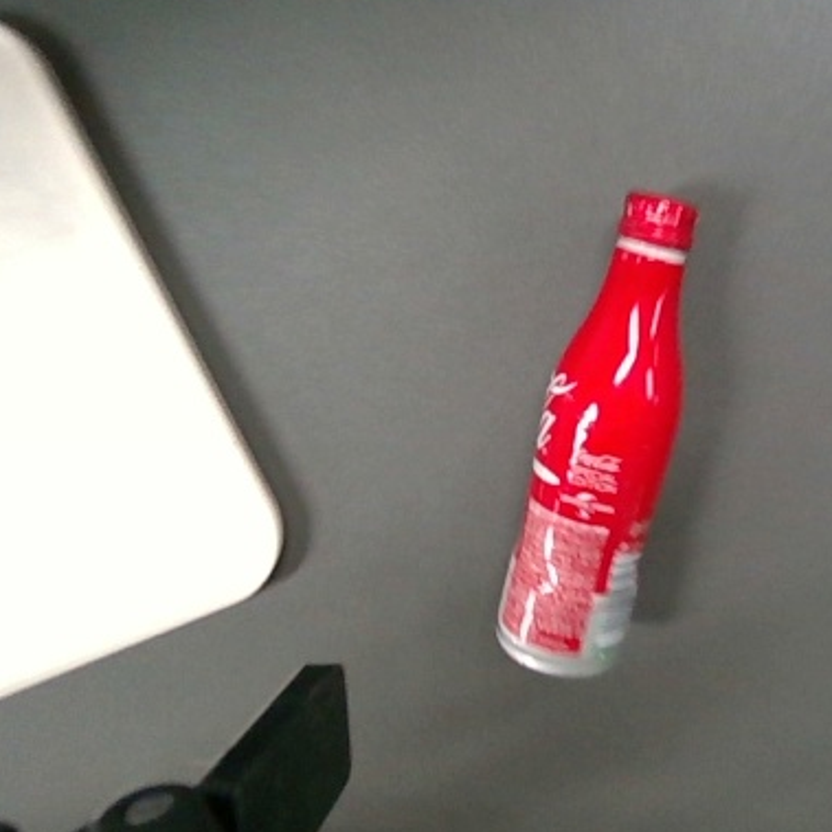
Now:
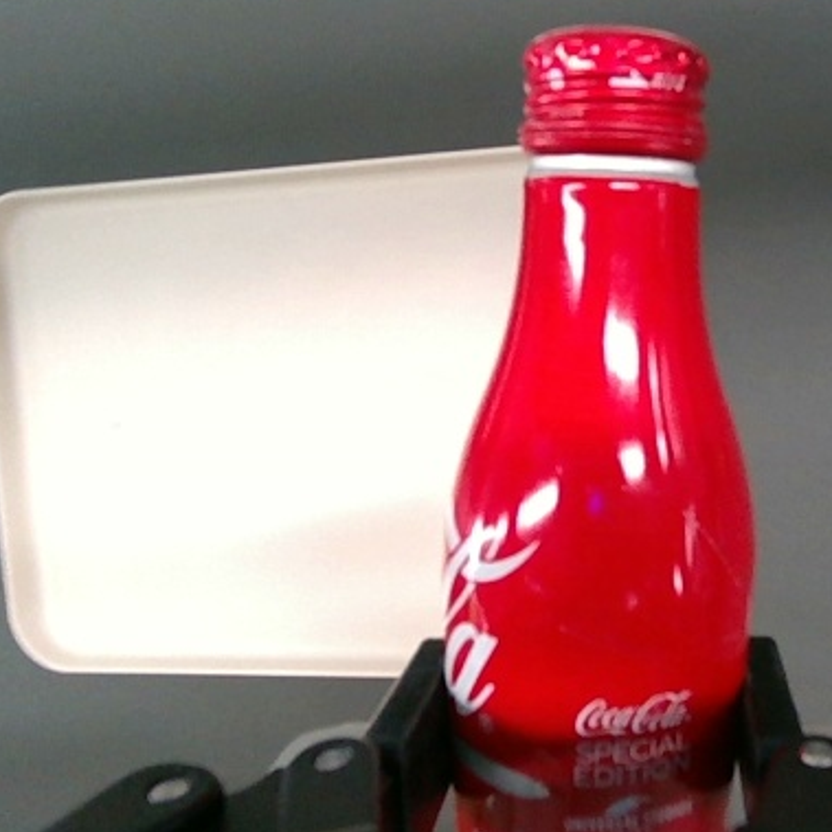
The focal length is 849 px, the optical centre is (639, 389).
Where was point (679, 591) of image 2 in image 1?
moved
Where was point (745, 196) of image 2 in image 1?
[117, 3]
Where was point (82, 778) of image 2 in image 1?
out of view
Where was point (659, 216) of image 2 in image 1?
moved
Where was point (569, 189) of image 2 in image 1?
moved
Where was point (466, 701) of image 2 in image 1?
moved
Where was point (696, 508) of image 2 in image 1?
moved
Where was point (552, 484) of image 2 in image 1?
moved
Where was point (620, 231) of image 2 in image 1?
moved
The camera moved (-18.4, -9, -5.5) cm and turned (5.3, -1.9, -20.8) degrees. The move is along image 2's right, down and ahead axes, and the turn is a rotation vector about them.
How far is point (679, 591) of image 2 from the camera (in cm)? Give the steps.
Same point in image 1: it moved, so can't triangulate
Depth by eye ≈ 12.0 cm
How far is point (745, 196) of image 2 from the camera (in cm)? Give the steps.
Same point in image 1: (117, 3)
Lens distortion: small
Corrected for the turn = (117, 3) rotated by (-5.3, 1.9, 20.8) degrees = (322, -45)
Parallax in x = 322 - 745 = -423 px
Pixels from centre = 322 - 639 = -317 px
Depth = (focal length * move right - pixels from centre * move ahead) / parallax = (849 * (-18.4) - (-317) * (-5.5)) / (-423) = (-15621.6 - 1743.5) / (-423) = -17365.1 / (-423) = 41.1 cm
